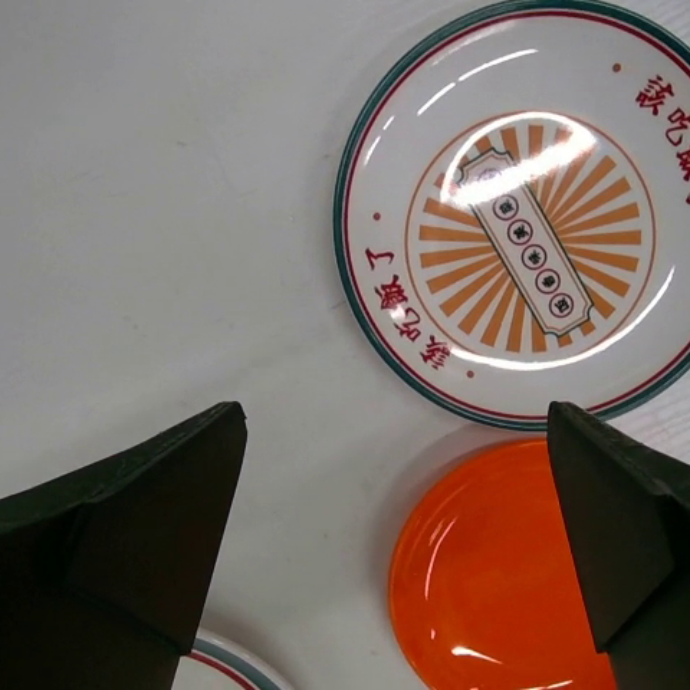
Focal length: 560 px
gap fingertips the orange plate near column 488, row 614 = 17.6cm
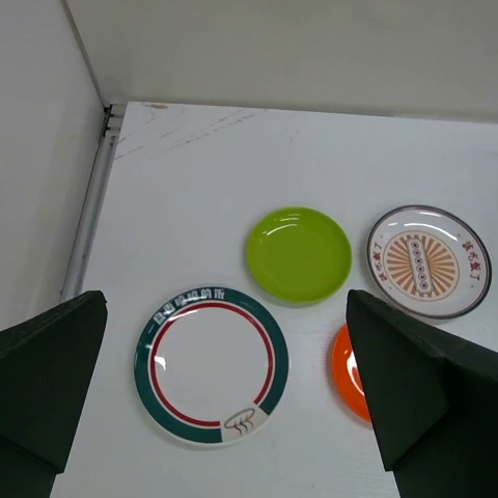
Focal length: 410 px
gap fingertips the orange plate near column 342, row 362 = 41.9cm
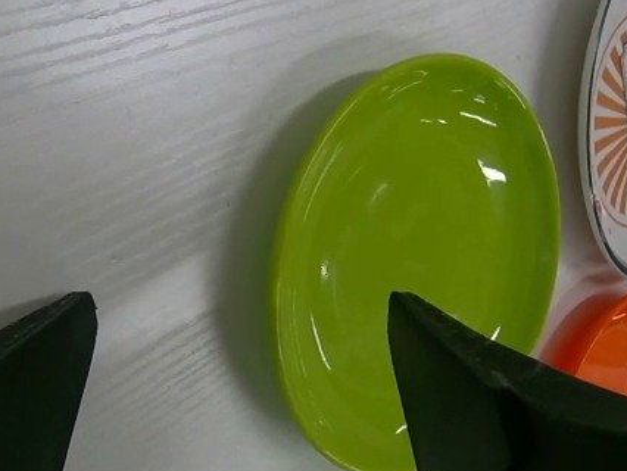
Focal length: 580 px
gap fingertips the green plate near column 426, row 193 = 9.8cm
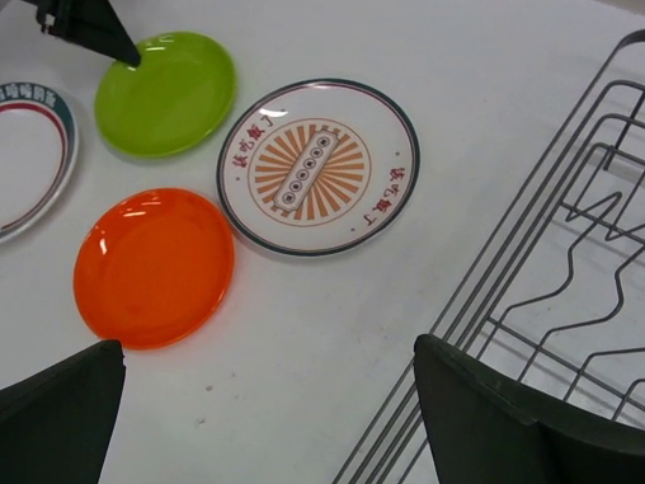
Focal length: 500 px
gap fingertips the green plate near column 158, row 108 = 43.3cm
